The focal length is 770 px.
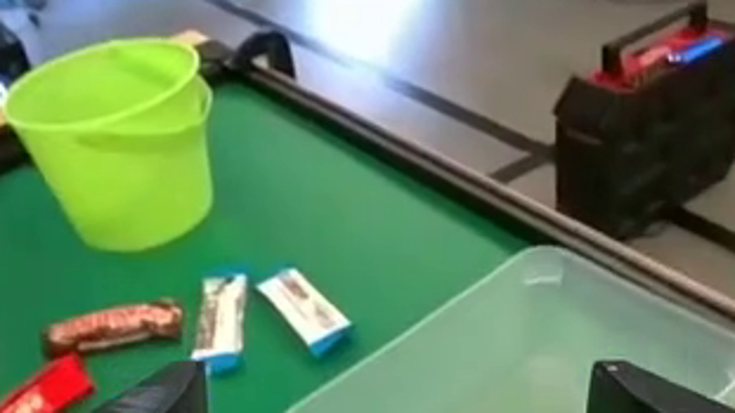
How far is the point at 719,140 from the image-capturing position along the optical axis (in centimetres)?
160.1

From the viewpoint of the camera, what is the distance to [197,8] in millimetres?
2842

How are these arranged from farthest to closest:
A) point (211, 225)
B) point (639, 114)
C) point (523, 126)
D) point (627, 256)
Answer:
point (523, 126) > point (639, 114) > point (211, 225) > point (627, 256)

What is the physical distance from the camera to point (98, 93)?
520 mm

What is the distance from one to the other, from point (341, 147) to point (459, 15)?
2.05 meters

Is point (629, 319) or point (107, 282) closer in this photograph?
point (629, 319)

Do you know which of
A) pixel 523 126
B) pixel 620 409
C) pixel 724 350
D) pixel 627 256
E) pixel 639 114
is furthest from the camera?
pixel 523 126

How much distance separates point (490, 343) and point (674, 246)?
127.0 centimetres

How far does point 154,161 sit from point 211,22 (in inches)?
93.80

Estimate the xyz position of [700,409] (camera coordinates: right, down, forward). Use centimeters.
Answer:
(3.8, 2.4, 8.7)

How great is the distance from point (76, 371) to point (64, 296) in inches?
3.47

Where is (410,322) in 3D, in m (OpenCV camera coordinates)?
(0.024, 0.067, 0.431)

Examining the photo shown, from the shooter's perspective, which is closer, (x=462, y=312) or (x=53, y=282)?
(x=462, y=312)

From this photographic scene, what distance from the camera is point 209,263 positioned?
19.24 inches

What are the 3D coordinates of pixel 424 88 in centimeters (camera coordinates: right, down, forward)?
(15.5, -32.5, 215.7)

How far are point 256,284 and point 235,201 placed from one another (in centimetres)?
9.6

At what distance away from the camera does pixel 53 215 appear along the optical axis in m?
0.55

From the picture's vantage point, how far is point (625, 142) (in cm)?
140.6

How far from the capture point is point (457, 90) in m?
2.13

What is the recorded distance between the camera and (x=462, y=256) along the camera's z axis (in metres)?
0.47

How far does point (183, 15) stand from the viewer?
2.81 m

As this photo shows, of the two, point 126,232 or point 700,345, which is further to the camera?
point 126,232

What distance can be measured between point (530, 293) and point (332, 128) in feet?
0.86
